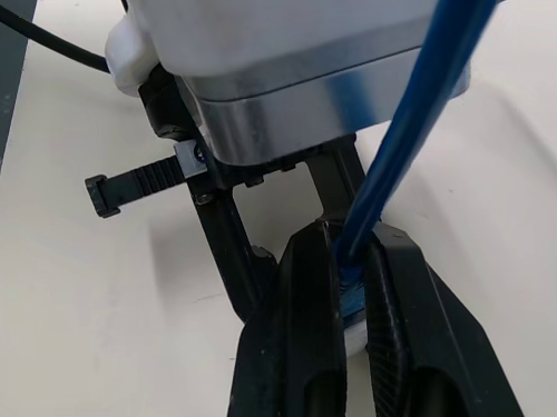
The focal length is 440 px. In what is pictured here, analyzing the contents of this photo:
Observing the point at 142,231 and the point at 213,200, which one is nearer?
the point at 213,200

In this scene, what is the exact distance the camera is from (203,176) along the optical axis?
0.120 meters

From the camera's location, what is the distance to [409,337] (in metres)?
0.062

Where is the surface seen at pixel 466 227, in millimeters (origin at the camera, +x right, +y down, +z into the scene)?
(75, 8, 172)

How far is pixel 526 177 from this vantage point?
7.18 inches

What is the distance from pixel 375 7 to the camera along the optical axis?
70mm

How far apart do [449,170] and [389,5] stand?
129 mm

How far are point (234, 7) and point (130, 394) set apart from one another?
132mm

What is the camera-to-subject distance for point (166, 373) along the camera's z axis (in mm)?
152

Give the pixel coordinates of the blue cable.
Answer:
(427,96)

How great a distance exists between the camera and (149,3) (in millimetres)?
63

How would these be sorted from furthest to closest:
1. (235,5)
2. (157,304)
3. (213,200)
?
(157,304)
(213,200)
(235,5)

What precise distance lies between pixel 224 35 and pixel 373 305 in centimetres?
5.0

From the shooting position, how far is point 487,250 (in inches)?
6.55

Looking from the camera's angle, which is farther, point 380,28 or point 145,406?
point 145,406

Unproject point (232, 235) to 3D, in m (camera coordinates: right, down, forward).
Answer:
(-0.013, 0.008, 0.125)

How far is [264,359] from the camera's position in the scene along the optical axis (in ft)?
0.206
